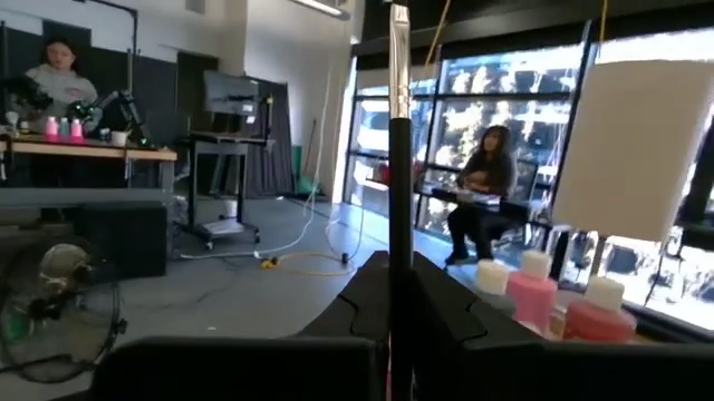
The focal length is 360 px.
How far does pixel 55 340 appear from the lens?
1356mm

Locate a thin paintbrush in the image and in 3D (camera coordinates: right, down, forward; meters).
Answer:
[398, 167], at (0.010, -0.009, 0.094)

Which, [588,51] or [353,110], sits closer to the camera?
[588,51]

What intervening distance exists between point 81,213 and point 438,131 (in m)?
3.53

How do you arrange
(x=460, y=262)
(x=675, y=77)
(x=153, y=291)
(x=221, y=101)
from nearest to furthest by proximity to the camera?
1. (x=675, y=77)
2. (x=153, y=291)
3. (x=221, y=101)
4. (x=460, y=262)

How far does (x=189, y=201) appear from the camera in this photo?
3.17 meters

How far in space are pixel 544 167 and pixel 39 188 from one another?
3.92 meters

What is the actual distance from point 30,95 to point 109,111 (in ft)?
1.59

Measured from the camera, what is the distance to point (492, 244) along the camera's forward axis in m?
3.03

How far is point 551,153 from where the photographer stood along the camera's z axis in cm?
337.0

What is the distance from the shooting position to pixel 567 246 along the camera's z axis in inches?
80.53

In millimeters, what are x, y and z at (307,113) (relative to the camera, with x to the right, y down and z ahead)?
(-770, -1324, 5243)

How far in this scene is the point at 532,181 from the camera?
3.50 m

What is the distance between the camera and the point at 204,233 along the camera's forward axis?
3070mm

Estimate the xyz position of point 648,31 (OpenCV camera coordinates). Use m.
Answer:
(2.220, -1.330, 2.752)

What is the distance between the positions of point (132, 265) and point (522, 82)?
145.51 inches

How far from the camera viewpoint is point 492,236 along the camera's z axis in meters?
2.91

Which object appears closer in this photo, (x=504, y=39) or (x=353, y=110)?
(x=504, y=39)
